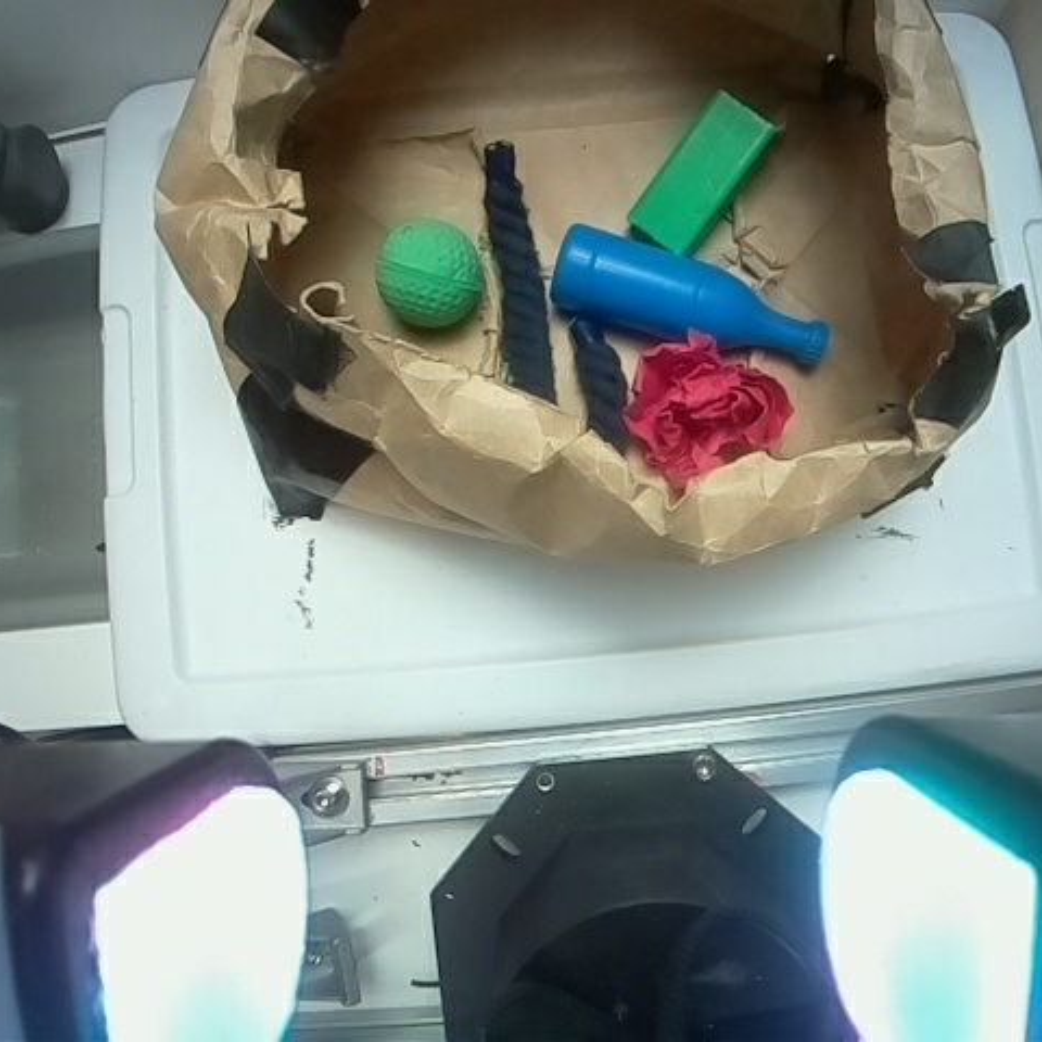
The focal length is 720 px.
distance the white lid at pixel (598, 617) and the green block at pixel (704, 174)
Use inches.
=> As the crow flies, the white lid at pixel (598, 617) to the green block at pixel (704, 174) is 7.2 inches.
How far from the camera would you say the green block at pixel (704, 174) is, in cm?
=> From the lens, the green block at pixel (704, 174) is about 28.1 centimeters away.
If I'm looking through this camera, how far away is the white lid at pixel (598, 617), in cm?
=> The white lid at pixel (598, 617) is at a depth of 28.8 centimeters.
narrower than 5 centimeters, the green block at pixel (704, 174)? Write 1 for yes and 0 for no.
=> 1
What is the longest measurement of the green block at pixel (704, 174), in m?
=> The longest visible dimension of the green block at pixel (704, 174) is 0.065 meters.
